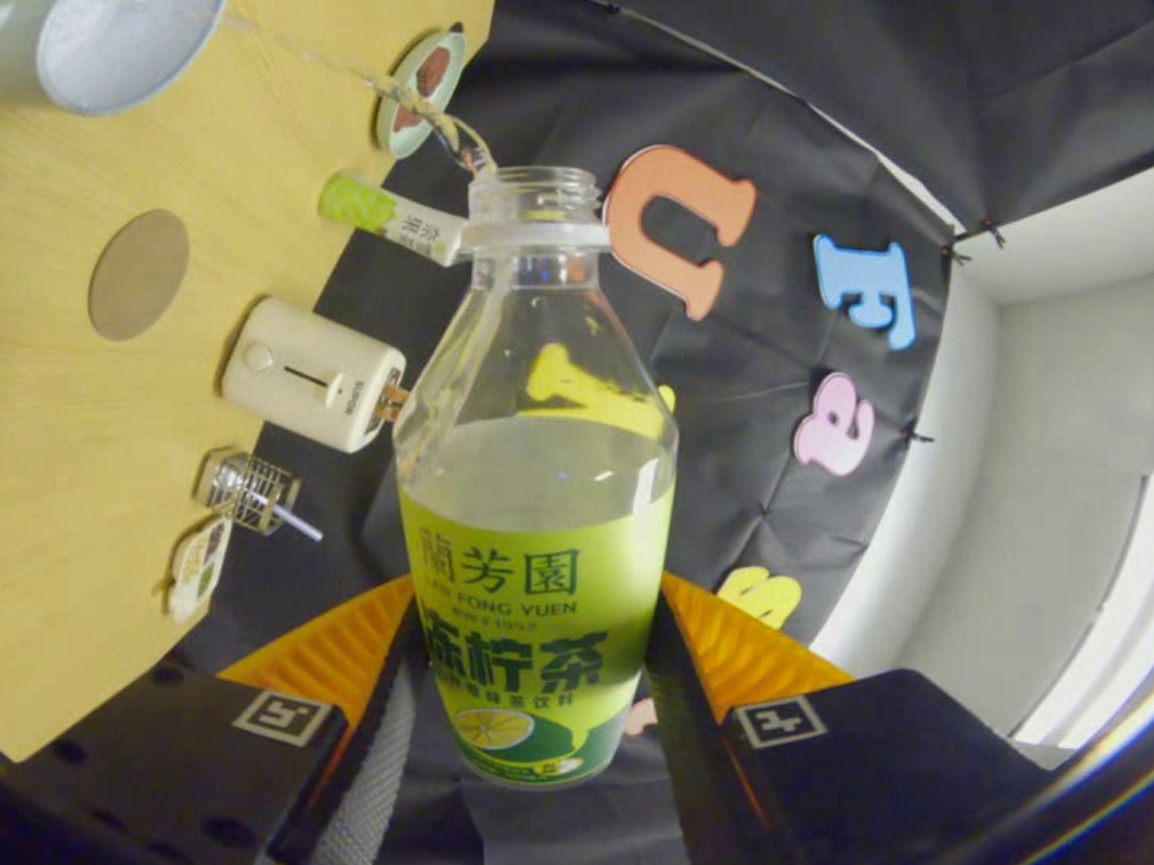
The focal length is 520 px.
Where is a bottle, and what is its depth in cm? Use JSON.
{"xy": [534, 426], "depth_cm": 9.6}
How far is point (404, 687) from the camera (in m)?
0.091
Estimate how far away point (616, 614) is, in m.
0.100
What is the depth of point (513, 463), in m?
0.095
